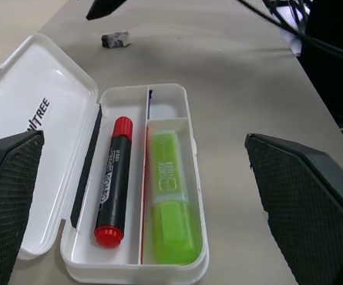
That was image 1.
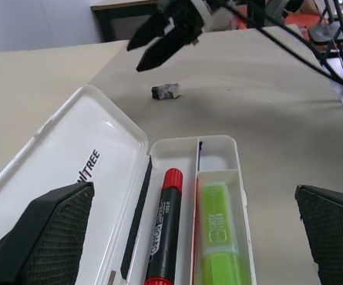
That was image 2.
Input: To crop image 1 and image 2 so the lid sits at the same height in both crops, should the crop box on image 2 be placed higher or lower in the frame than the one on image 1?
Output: Lower.
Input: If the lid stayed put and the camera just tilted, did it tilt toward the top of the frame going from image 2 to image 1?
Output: No.
